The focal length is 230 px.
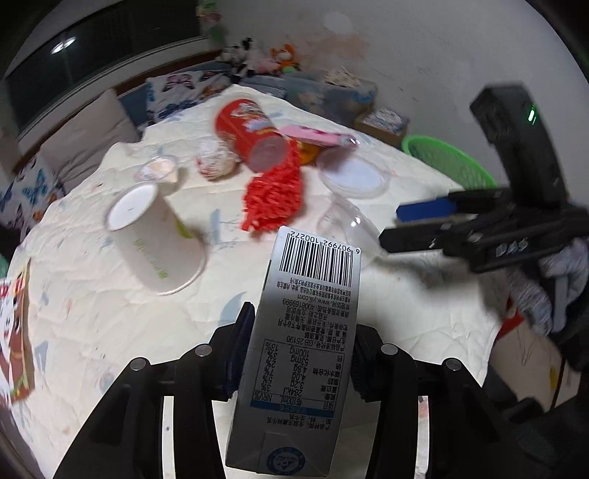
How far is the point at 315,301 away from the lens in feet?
0.289

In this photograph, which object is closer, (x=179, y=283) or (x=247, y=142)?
(x=179, y=283)

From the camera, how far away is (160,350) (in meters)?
0.153

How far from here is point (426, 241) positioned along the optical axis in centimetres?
12.4

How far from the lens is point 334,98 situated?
84.9 centimetres

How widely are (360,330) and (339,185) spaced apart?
210 millimetres

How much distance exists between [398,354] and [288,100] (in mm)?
1285

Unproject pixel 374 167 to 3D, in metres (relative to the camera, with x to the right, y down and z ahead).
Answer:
(0.115, -0.119, 0.293)

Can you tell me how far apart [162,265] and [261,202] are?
0.320ft

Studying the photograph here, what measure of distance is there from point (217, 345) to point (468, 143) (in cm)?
119.0

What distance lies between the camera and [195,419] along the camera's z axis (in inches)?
1.79

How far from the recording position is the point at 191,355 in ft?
0.238

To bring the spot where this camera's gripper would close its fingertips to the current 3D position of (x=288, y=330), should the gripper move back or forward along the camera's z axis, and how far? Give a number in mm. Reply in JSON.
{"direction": "back", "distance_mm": 49}

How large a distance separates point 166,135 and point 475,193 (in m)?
0.520

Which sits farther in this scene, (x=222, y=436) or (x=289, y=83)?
(x=289, y=83)

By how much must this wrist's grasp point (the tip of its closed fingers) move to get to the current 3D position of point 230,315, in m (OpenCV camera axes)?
(-0.050, 0.018, 0.043)

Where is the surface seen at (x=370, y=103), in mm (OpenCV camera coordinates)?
(389, -743, 923)

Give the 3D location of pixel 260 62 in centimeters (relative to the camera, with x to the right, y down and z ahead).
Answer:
(-22.4, -126.2, 111.4)

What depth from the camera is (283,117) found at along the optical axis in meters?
0.394

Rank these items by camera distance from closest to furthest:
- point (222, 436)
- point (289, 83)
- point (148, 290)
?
1. point (222, 436)
2. point (148, 290)
3. point (289, 83)

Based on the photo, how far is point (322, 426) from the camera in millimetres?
66

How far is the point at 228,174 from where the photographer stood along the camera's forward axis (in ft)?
0.921

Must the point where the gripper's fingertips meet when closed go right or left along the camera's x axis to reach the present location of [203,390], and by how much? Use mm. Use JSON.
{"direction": "left", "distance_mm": 29}

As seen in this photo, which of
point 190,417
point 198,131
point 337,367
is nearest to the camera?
point 190,417

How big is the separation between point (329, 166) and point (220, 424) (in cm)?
30.8

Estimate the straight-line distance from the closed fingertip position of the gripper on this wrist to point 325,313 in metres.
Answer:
0.047

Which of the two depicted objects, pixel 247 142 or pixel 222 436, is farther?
pixel 247 142
